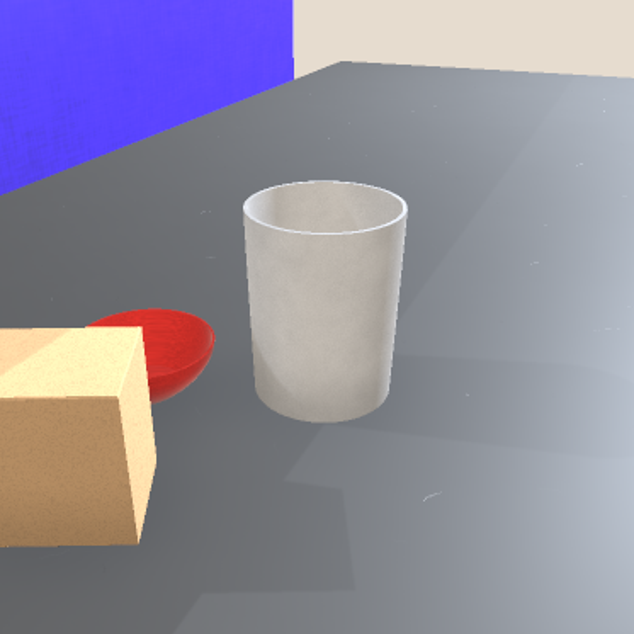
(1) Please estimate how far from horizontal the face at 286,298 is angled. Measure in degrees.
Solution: approximately 88 degrees
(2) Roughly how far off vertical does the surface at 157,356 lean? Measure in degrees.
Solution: approximately 49 degrees
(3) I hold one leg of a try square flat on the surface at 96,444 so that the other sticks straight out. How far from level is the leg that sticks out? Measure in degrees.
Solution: approximately 0 degrees
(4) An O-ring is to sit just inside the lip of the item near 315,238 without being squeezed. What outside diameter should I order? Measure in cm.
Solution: approximately 8.4 centimetres
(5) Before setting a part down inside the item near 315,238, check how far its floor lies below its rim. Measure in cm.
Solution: approximately 10.7 centimetres
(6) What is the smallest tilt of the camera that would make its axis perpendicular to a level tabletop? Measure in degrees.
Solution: approximately 63 degrees
